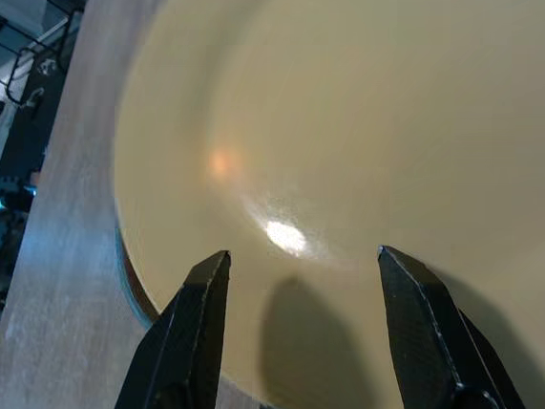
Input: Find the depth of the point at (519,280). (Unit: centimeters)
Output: 9.5 cm
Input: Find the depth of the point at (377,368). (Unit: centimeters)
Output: 10.1 cm
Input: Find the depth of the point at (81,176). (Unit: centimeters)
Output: 45.2 cm
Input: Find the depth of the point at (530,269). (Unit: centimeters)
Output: 9.4 cm
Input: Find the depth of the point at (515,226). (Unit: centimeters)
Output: 10.0 cm
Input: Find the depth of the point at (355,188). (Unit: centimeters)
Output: 12.8 cm
